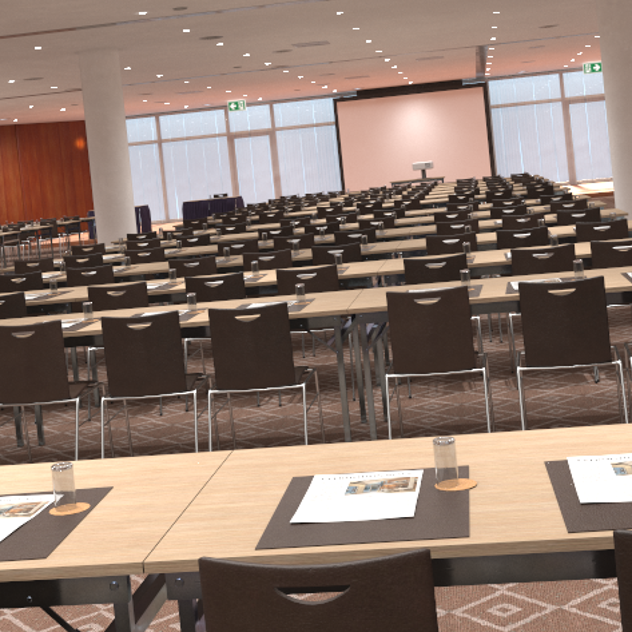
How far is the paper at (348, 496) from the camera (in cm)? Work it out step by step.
Endpoints: (300, 501), (418, 495)
Physical size ≈ 28.6 cm
Size in the image = √((418 − 300)² + (501 − 495)²) = 118 px
Focal length ≈ 1180 px
Distance from the camera = focal length × physical size / size in the image = 1180 × 28.6 / 118 = 286.0 cm
